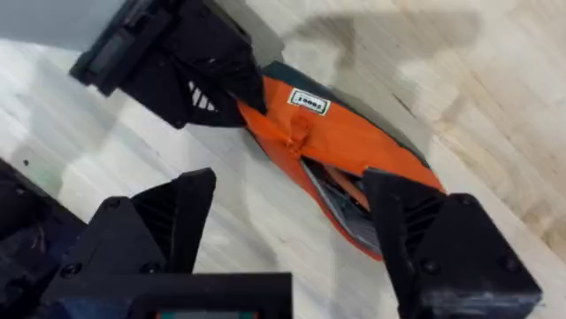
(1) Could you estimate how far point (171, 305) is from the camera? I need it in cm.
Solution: approx. 9.3 centimeters
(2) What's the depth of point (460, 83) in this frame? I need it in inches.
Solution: approx. 12.5 inches
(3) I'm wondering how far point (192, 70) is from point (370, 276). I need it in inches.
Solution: approx. 12.4 inches
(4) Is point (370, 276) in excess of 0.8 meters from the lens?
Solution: no
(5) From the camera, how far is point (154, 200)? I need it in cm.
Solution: approx. 14.9 centimeters
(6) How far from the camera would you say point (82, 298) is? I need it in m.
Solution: approx. 0.096 meters
